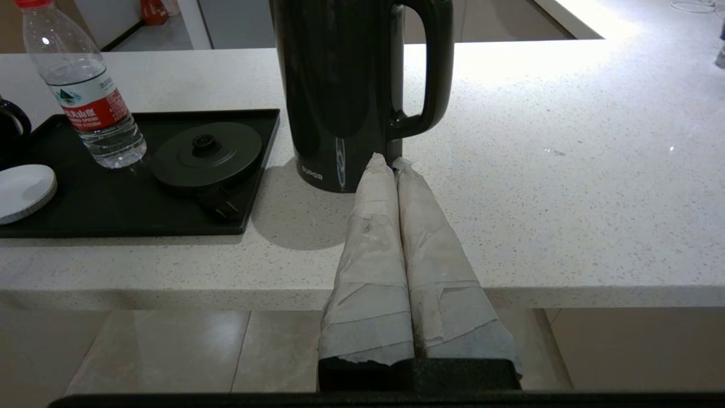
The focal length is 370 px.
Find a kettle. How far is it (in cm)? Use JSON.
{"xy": [338, 35], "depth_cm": 31.1}
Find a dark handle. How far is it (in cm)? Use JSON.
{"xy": [419, 122], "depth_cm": 35.6}
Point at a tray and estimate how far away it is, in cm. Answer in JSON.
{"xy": [109, 203], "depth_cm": 43.3}
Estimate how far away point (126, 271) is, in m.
0.37
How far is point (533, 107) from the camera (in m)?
0.55
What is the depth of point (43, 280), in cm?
35.9
